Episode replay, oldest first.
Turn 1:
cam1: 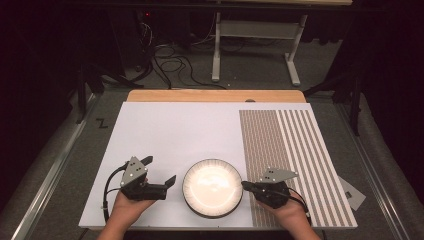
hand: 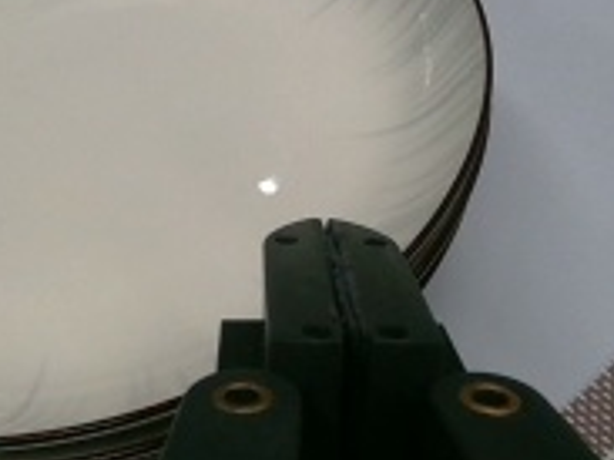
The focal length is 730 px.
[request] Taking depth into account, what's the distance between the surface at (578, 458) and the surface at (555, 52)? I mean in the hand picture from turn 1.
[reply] 17.8cm
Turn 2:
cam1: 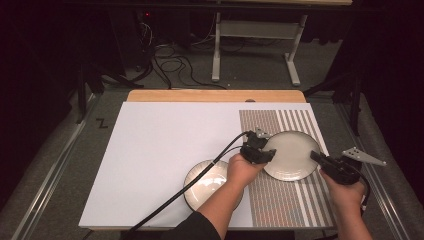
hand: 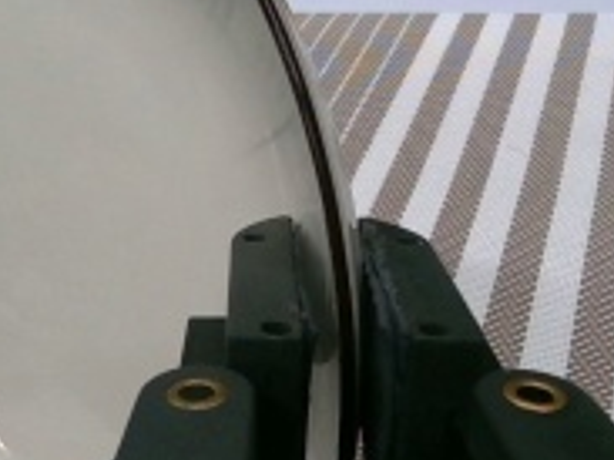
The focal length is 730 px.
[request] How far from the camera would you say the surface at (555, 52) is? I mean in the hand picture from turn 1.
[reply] 21.8cm
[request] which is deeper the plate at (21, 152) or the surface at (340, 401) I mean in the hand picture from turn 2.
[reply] The plate at (21, 152)
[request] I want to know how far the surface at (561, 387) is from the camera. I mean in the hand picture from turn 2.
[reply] 7.2cm
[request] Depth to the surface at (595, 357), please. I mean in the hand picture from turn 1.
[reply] 15.6cm
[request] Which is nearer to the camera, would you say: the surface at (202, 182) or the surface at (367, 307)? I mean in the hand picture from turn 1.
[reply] The surface at (367, 307)
